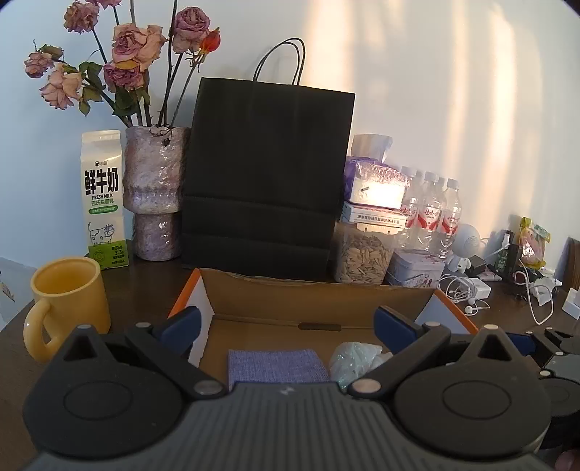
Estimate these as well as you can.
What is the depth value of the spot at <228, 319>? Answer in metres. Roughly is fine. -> It's about 0.34 m away.
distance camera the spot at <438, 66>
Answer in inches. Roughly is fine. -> 18 in from the camera.
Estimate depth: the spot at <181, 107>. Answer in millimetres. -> That's 456 mm.
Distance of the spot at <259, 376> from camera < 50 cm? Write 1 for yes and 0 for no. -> 1
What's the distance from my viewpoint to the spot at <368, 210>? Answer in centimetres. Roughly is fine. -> The spot at <368, 210> sits about 41 cm away.
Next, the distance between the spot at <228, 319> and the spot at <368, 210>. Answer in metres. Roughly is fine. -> Just about 0.26 m.
